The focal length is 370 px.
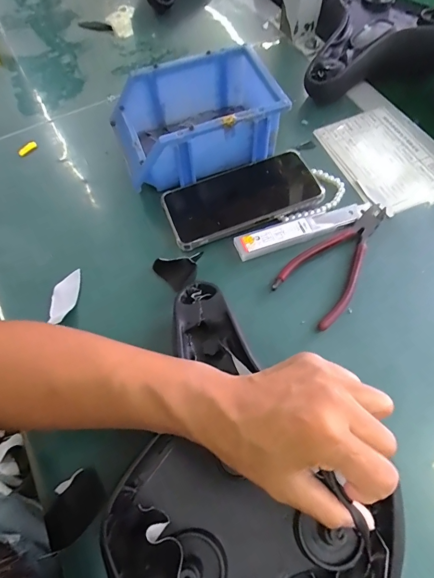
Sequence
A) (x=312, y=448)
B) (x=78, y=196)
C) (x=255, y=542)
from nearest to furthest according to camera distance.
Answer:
(x=312, y=448)
(x=255, y=542)
(x=78, y=196)

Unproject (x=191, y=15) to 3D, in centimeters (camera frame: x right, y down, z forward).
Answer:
(-4.3, -46.0, 61.4)

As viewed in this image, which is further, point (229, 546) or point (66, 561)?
point (66, 561)

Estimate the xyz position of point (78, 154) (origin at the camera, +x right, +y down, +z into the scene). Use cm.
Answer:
(-17.6, -17.2, 46.7)

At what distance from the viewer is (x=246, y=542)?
0.24 metres

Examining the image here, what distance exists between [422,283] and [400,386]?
10.8cm

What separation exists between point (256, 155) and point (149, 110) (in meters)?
0.15

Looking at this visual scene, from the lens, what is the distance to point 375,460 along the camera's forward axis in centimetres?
18.6

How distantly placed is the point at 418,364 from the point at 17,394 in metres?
0.33

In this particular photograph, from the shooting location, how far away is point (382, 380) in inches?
13.26

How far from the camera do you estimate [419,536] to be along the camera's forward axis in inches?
11.06

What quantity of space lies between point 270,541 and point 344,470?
9.7cm

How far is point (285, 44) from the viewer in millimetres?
573

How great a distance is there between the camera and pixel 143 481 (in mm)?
242

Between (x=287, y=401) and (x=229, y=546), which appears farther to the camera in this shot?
(x=229, y=546)

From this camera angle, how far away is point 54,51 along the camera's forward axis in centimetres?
56.9

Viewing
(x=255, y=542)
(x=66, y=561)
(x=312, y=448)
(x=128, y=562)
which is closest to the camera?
(x=312, y=448)

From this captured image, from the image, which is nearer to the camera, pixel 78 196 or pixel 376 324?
pixel 376 324

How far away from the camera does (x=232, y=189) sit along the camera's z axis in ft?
1.45

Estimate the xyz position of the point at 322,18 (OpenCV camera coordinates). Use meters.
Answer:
(0.157, -0.403, 0.546)

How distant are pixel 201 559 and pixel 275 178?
38.2cm

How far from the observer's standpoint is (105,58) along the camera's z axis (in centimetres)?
54.5

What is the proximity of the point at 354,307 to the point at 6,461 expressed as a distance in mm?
429
